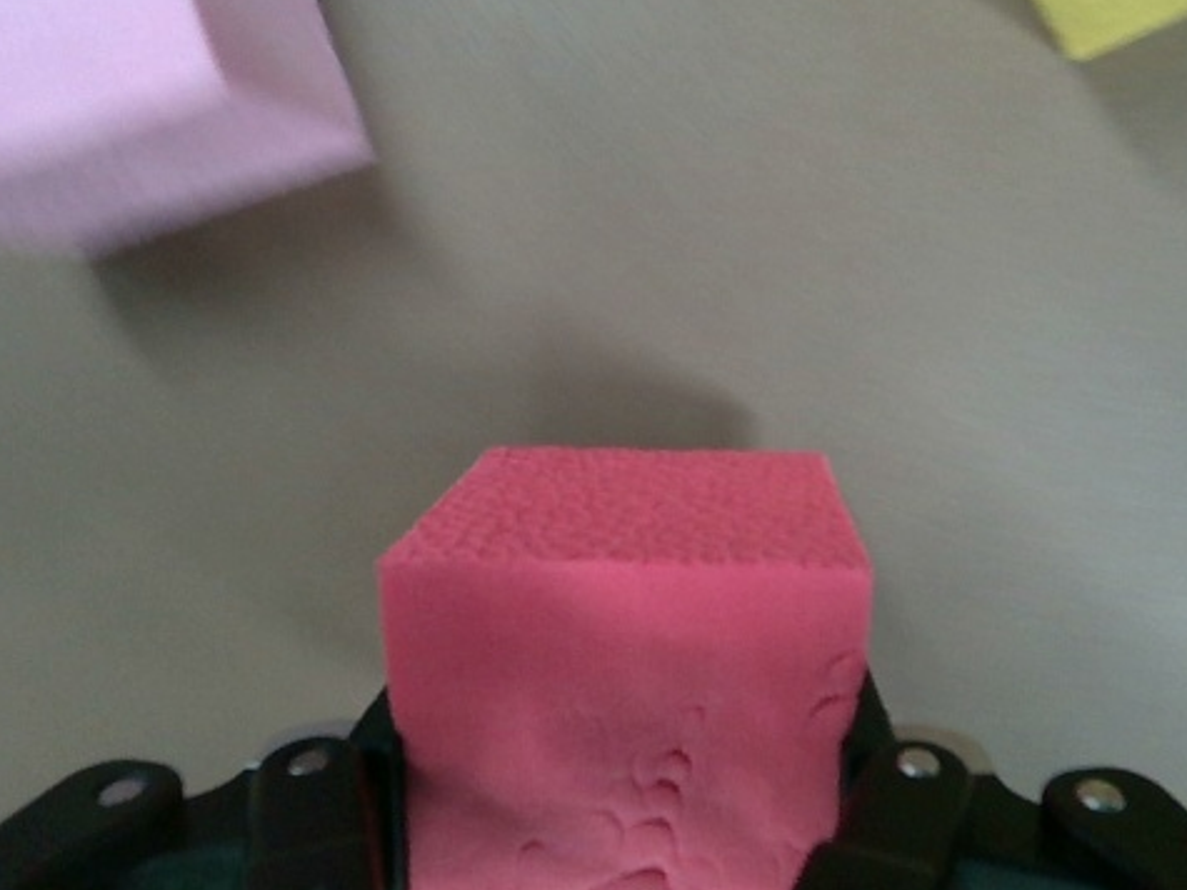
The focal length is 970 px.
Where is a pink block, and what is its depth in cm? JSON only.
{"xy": [628, 631], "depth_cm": 11.7}
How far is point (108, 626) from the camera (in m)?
0.19
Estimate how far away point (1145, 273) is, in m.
0.19
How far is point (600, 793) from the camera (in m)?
0.12
